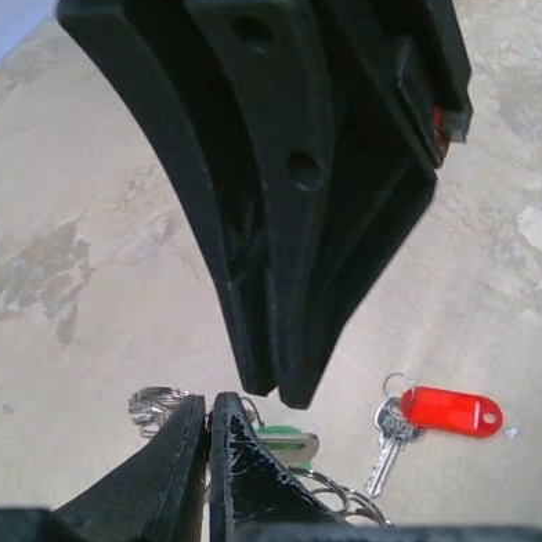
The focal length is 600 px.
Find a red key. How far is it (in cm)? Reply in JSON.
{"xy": [436, 408], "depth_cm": 29.6}
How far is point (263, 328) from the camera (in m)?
0.171
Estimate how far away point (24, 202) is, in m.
0.491
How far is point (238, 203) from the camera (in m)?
0.150
